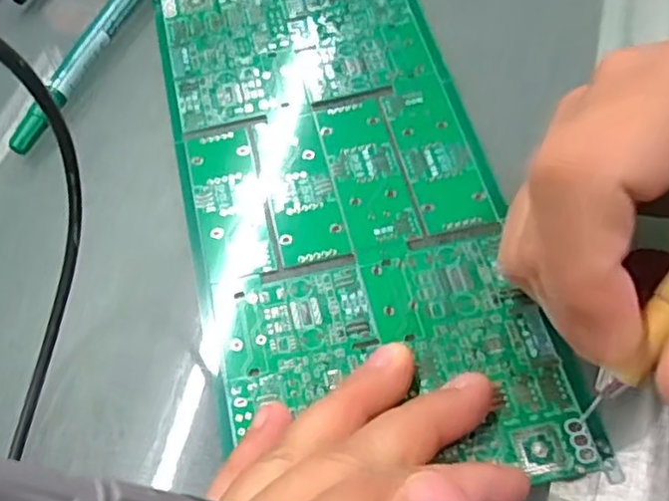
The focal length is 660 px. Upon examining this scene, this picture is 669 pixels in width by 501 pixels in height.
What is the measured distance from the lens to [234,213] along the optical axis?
21.6cm

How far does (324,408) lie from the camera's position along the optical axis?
0.167 meters

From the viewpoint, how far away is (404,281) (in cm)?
20.2

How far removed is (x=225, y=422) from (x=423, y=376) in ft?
0.187

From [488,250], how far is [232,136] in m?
0.096

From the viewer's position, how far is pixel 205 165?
0.743 feet

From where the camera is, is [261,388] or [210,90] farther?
[210,90]

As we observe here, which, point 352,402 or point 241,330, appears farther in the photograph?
point 241,330

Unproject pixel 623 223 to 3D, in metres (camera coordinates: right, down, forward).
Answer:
(0.056, -0.005, 0.134)

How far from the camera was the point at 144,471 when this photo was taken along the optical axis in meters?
0.171

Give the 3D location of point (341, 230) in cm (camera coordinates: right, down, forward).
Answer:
(0.2, -0.6, 21.2)

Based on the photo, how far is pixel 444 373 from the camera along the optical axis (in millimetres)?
186

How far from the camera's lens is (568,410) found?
0.590ft

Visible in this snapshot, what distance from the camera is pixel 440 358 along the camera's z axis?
189mm

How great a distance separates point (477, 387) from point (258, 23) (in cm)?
16.7

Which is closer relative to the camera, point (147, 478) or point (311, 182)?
point (147, 478)

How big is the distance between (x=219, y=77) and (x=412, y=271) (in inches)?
4.23

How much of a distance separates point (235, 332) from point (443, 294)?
63 millimetres

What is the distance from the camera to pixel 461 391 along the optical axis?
0.170 m

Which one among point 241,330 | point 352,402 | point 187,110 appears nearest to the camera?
point 352,402

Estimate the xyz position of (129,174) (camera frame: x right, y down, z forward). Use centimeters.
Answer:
(-7.2, -2.6, 22.6)

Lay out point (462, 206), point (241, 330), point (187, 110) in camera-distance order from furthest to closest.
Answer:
point (187, 110) > point (462, 206) > point (241, 330)

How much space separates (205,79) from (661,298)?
17.1 centimetres
